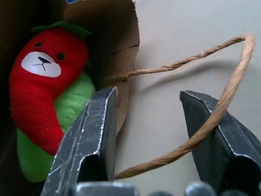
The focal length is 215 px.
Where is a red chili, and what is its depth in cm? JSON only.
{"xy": [41, 84], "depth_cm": 14.7}
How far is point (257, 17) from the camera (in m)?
0.119
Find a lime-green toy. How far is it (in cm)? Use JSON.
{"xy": [75, 100], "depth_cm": 16.2}
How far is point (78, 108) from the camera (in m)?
0.161
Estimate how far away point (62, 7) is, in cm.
16.4
